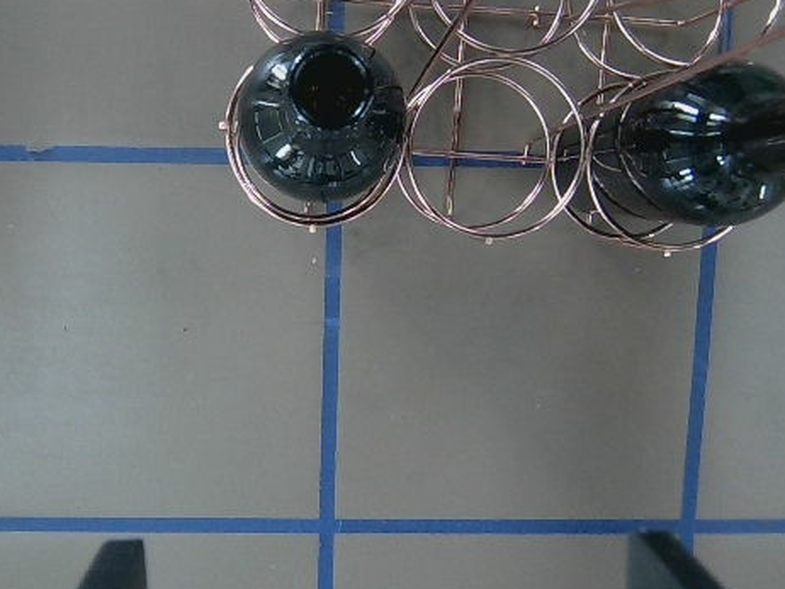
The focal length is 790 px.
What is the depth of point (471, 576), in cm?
52.0
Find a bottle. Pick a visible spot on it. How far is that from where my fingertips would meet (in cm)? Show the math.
Where the fingertips would meet: pixel (382, 551), depth: about 16.0 cm
Bottle: pixel (321, 107), depth: about 23.1 cm
Forward = object depth - fingertip depth = 23.1 - 16.0 = 7.1 cm
Right of the fingertips: about -1.3 cm
Down from the fingertips: about -10.4 cm
Total distance = sqrt(forward^2 + right^2 + down^2) = sqrt(7.1^2 + (-1.3)^2 + (-10.4)^2) = 12.7 cm
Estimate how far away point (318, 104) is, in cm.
23.1
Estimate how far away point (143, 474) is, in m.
0.507
